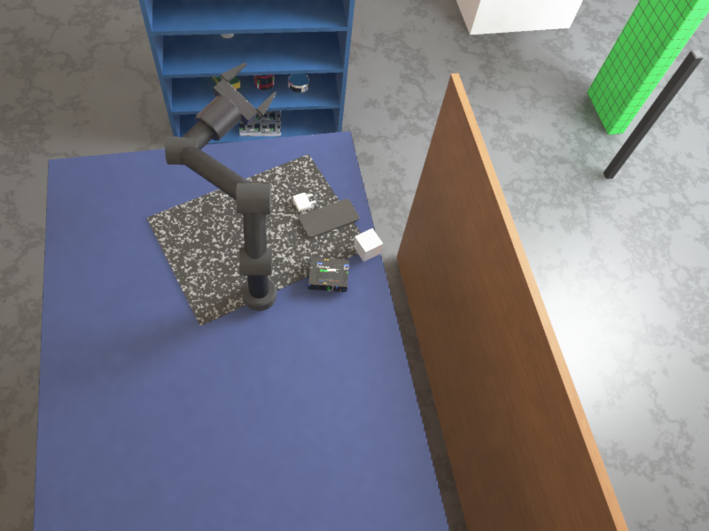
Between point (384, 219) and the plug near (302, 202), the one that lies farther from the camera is point (384, 219).
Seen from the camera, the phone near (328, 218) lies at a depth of 5 feet.
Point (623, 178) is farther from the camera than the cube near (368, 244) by 4 feet.
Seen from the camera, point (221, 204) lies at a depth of 5 feet.
